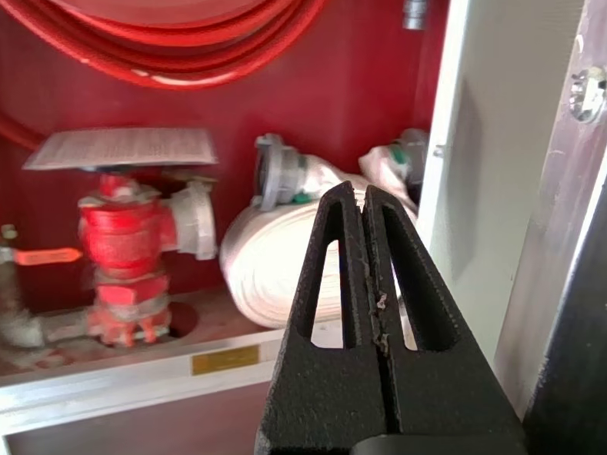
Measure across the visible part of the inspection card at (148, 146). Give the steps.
Real size ≈ 19.5 cm
Edge pixels: (35, 152), (212, 144)
Apparent size = √((212 - 35)² + (152 - 144)²) = 177 px
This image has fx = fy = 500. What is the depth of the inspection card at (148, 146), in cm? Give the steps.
Distance = focal length · real size / apparent size = 500 · 19.5 / 177 = 55.1 cm
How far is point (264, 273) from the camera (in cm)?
68.9
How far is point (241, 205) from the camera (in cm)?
76.5
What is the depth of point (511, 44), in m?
0.53
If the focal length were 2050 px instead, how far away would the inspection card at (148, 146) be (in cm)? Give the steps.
Distance = focal length · real size / apparent size = 2050 · 19.5 / 177 = 225.8 cm
